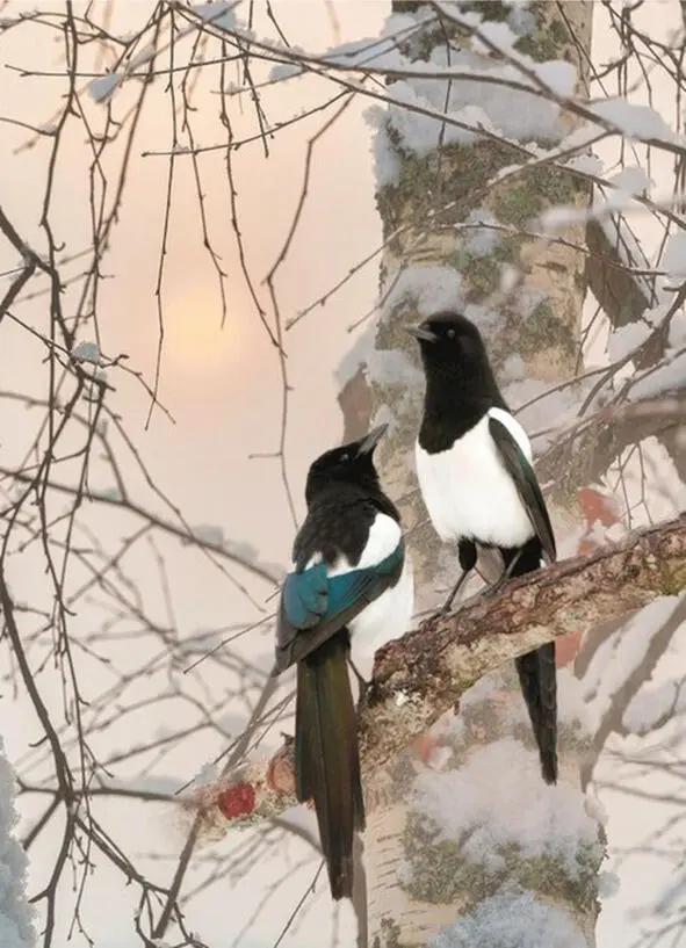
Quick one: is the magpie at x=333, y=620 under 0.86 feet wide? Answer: Yes.
